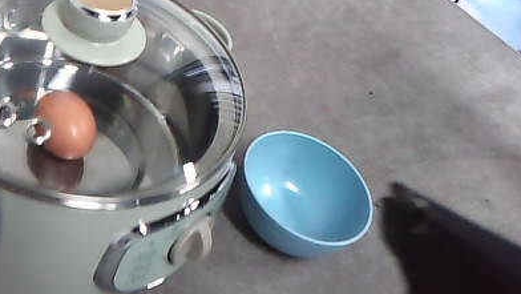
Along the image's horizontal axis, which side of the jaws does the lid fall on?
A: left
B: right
A

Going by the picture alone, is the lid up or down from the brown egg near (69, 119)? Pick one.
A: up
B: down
A

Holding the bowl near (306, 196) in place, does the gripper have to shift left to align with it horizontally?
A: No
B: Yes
A

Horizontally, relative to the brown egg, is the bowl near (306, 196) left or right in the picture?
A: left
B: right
B

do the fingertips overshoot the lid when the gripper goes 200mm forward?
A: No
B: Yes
A

